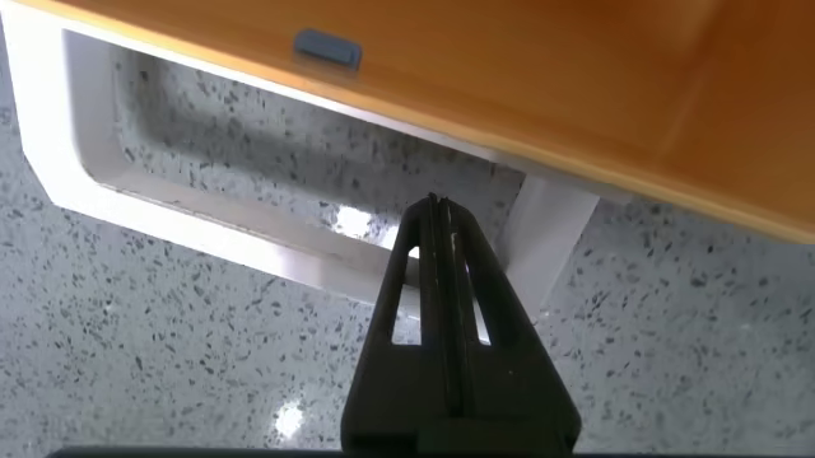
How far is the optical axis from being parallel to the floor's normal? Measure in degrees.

22

